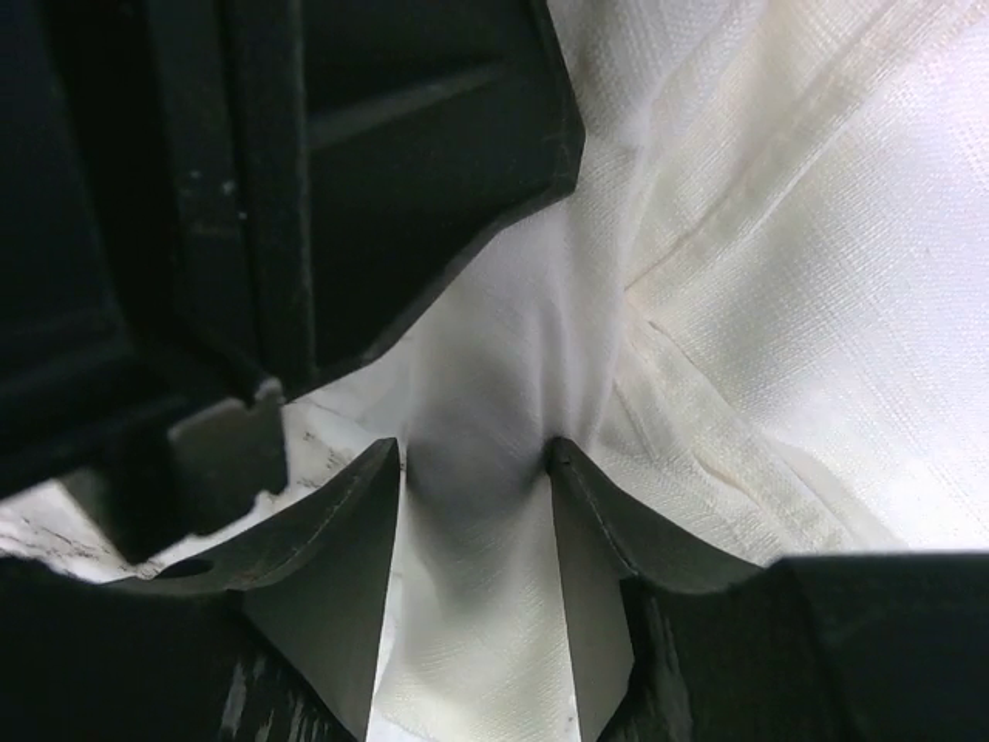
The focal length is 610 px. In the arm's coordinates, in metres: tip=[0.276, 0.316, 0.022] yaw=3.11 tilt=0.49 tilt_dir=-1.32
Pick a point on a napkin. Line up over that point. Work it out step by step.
Napkin: pixel (773, 279)
Spot straight below the gripper: (474, 454)
Offset right in the picture: about 0.066 m
Offset up in the picture: about 0.045 m
Picture right, in the arm's axes = (cos(yaw), sin(yaw)) = (cos(3.11), sin(3.11)) = (-1.000, 0.032)
Picture up, in the arm's axes = (-sin(yaw), cos(yaw)) = (-0.032, -1.000)
Move = offset right * picture right + offset up * picture up = 0.066 * (-1.000, 0.032) + 0.045 * (-0.032, -1.000) = (-0.067, -0.043) m
Target = tip + move = (0.276, 0.316) + (-0.067, -0.043) = (0.209, 0.273) m
Distance to move = sqrt((-0.067)^2 + (-0.043)^2) = 0.080 m
Lined up already (within 0.02 m)? 0.080 >= 0.02, so no
